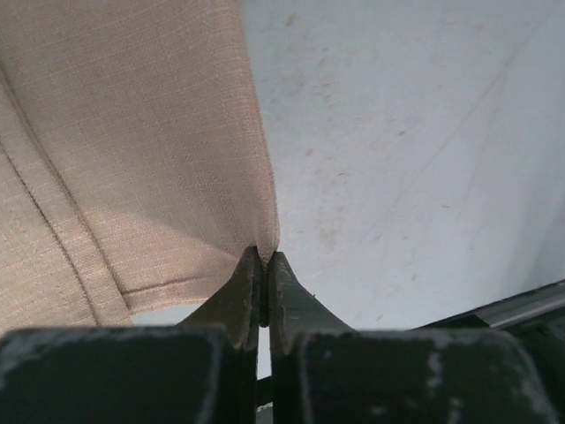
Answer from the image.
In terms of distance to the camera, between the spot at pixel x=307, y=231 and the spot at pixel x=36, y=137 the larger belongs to the spot at pixel x=307, y=231.
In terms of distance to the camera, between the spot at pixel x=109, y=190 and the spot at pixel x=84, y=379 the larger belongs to the spot at pixel x=109, y=190.
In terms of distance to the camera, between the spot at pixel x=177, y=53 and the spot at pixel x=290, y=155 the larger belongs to the spot at pixel x=290, y=155.
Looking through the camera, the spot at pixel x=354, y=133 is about 20.5 cm away.
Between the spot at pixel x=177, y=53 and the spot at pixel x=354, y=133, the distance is 10.1 cm.
